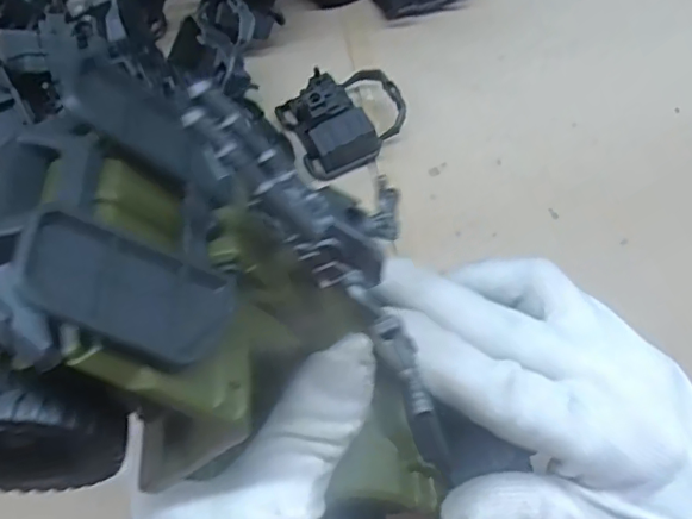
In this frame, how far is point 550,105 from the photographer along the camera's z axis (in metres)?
0.45

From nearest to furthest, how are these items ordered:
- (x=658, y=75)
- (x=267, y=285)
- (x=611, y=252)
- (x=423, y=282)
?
(x=267, y=285) < (x=423, y=282) < (x=611, y=252) < (x=658, y=75)

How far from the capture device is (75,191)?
13.4 cm

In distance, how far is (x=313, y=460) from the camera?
0.18 metres

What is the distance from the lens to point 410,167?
42.8cm

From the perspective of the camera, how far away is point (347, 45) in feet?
1.58

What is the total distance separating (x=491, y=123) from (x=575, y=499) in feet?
0.96

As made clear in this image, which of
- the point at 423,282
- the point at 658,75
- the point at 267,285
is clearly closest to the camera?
the point at 267,285

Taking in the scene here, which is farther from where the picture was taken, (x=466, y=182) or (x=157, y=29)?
(x=157, y=29)

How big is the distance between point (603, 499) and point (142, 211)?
16.2 centimetres

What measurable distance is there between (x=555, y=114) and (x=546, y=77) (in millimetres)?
34

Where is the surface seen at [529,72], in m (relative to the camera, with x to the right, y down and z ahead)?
(0.130, -0.133, 0.469)

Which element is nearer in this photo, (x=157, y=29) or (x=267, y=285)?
(x=267, y=285)

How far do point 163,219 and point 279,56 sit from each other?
0.35 meters

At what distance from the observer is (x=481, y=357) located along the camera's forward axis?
0.20 metres

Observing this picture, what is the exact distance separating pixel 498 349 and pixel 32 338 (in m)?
0.14

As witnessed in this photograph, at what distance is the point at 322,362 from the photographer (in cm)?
18.2

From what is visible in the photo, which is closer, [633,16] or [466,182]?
[466,182]

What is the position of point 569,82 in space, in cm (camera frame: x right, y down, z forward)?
(15.8, -12.4, 46.4)

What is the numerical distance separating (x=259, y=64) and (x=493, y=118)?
16.8cm

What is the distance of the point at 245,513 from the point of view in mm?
174

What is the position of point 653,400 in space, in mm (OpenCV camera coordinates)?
(94, 43, 201)

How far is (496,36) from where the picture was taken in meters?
0.49
